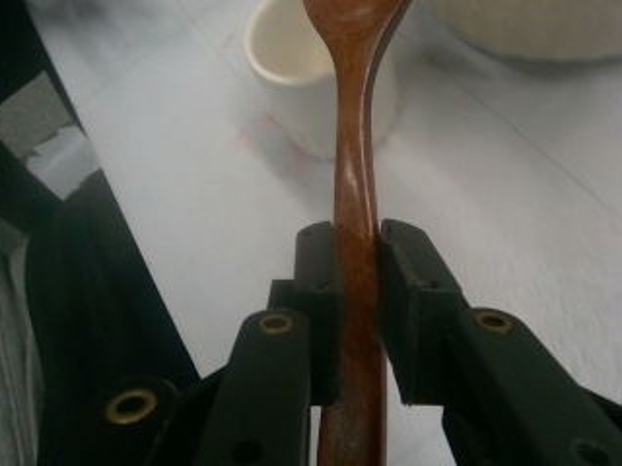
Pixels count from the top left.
Question: Tell me the distance from the camera to pixel (133, 109). Tell me briefly.
Answer: The camera sees pixel (133, 109) at a depth of 29.2 centimeters.

Question: What's the depth to pixel (57, 290)? Tell me briefly.
Answer: The distance from the camera to pixel (57, 290) is 34.1 centimeters.

Question: The wooden spoon located at (358, 175): less than 6 centimeters from camera? Return a boolean.
Answer: false

Question: In terms of distance to the camera, which is greater: pixel (208, 319) or pixel (70, 123)? Use a full sentence.
Answer: Of pixel (208, 319) and pixel (70, 123), the one with the larger depth is pixel (70, 123).

Question: How far into the scene is pixel (125, 96), counting from the camera? Tell me briefly.
Answer: Pixel (125, 96) appears at a camera distance of 29.9 centimeters.

Question: How far is pixel (70, 265) from where the picture was taken? Tell me briefly.
Answer: The camera sees pixel (70, 265) at a depth of 35.1 centimeters.

Question: What's the distance from my viewpoint to pixel (138, 70)? Tell me briefly.
Answer: The picture puts pixel (138, 70) at a depth of 30.5 centimeters.

